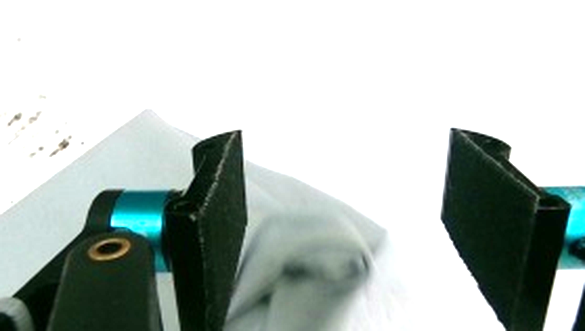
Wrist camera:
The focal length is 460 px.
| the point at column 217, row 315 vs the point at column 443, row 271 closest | point at column 217, row 315 |
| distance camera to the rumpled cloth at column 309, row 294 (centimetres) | 19.6 |
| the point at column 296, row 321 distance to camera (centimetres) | 18.9 |
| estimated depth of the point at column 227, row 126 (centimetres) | 26.2 |
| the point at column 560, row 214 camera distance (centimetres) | 7.4 |
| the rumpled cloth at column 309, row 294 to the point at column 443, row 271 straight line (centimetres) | 5.9 |
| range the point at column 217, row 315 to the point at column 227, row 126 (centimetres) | 18.6 |
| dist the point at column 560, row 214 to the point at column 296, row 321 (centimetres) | 13.5 |
